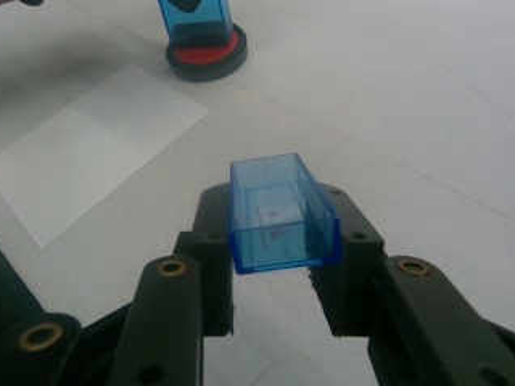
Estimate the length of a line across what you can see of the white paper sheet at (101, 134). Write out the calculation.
True size ~ 14.6 cm
Endpoints: (12, 207), (165, 84)
Apparent size = sqrt((165 - 12)**2 + (207 - 84)**2) = 196 px
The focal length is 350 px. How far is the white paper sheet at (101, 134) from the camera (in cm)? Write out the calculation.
Depth = focal length * true size / apparent size = 350 * 14.6 / 196 = 26.1 cm
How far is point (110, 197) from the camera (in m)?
0.23
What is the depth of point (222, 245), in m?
0.08
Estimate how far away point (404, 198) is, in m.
0.20
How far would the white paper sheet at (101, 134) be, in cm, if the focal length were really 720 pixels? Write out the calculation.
Depth = focal length * true size / apparent size = 720 * 14.6 / 196 = 53.6 cm
